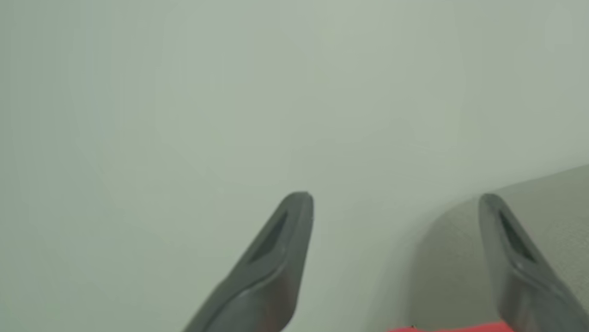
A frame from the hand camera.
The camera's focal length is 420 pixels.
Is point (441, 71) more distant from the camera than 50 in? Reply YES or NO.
NO
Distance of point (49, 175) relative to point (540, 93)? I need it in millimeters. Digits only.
780
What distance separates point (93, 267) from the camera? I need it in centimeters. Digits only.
56
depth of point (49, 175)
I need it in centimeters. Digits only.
52
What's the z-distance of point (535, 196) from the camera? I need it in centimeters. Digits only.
67
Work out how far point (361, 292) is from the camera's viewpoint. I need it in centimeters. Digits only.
72
